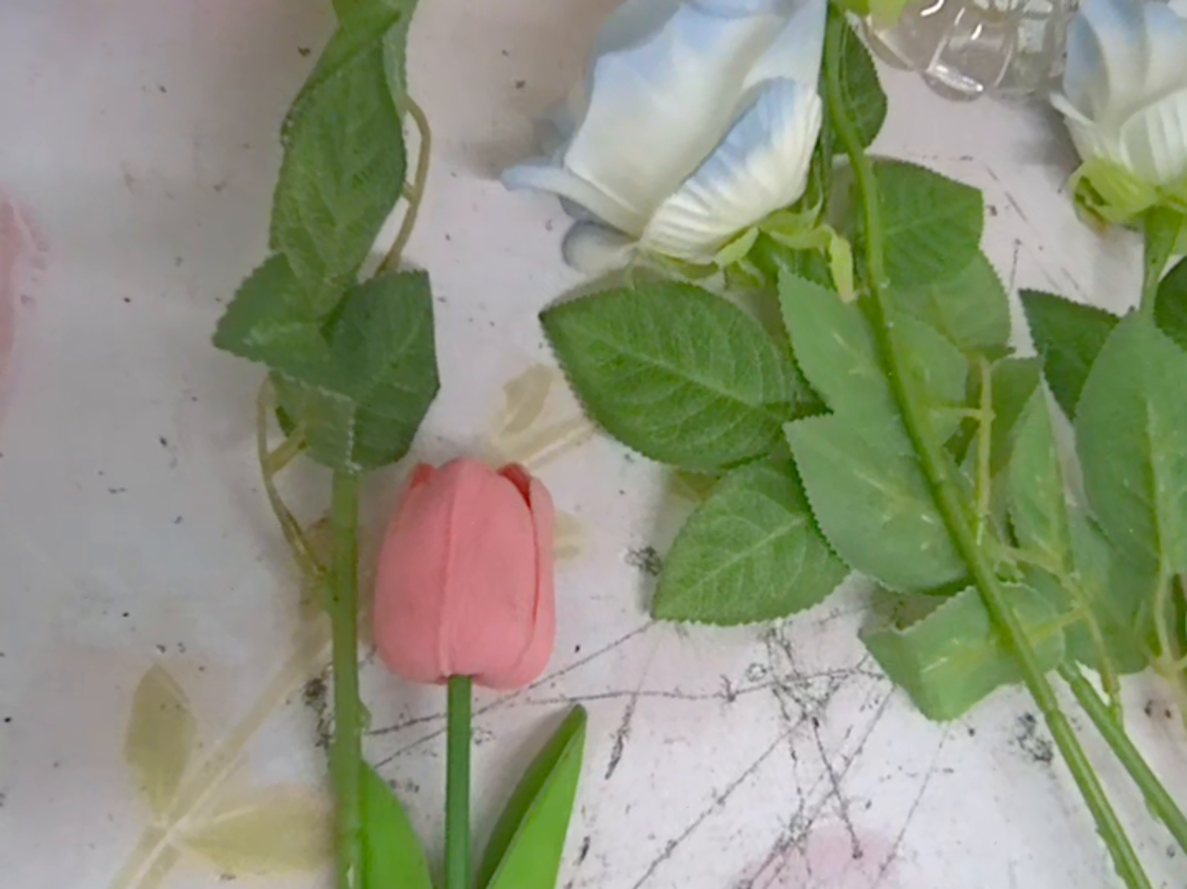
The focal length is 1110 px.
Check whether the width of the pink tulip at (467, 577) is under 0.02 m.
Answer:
no
